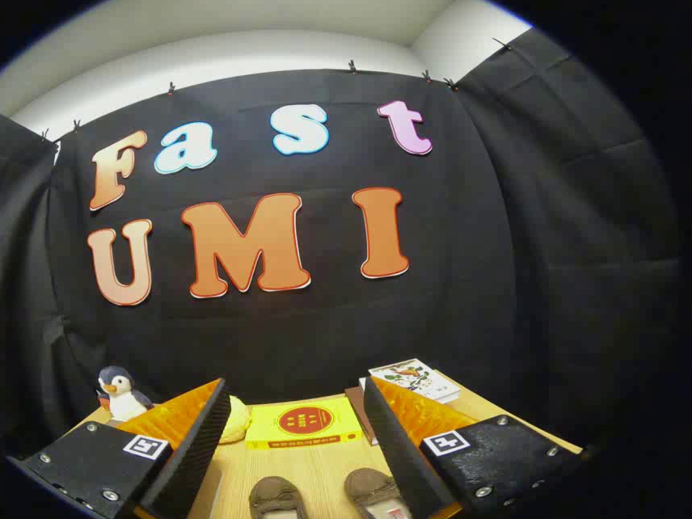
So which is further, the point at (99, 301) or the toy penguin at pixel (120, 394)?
That would be the point at (99, 301).
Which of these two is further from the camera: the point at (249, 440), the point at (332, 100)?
The point at (332, 100), I'd say.
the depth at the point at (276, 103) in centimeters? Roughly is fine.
Somewhere near 78 cm.
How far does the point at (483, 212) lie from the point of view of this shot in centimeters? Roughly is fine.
Its depth is about 88 cm.
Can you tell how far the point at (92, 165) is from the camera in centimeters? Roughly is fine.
Looks like 62 cm.
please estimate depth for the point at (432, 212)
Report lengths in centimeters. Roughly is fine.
Roughly 87 cm.
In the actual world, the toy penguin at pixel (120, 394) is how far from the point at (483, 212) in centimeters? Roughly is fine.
About 130 cm apart.
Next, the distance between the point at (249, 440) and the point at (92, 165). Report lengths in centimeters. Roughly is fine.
My estimate is 122 cm.
